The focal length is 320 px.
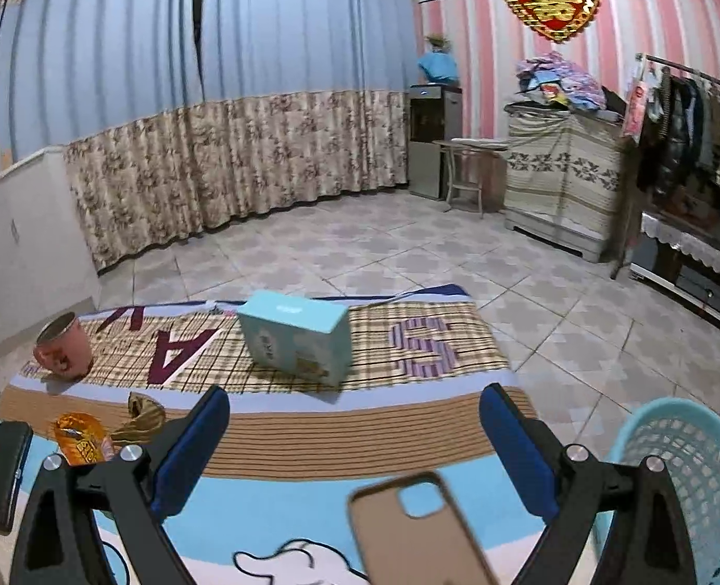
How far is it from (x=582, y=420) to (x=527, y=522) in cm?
79.8

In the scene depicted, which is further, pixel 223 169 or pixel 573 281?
pixel 223 169

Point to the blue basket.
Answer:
(685, 494)

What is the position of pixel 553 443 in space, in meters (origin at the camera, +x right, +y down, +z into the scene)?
(0.053, 0.041, 0.069)

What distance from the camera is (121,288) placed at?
4.967 feet

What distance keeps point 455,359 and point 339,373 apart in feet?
0.408

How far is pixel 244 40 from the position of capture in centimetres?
165.9

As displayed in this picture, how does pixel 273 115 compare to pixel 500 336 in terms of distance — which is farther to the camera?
pixel 273 115

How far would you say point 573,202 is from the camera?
1546 millimetres

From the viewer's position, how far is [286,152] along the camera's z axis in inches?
89.86

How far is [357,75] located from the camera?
2258 mm

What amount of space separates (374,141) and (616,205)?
6.645 ft

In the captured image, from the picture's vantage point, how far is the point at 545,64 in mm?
1379

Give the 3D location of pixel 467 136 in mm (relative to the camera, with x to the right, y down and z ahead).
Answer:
(956, -1375, 2483)

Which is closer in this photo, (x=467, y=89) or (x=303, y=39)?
(x=303, y=39)

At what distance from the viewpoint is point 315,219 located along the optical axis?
228.5 cm

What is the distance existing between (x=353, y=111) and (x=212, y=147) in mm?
1212

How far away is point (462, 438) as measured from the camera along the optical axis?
24.3 cm
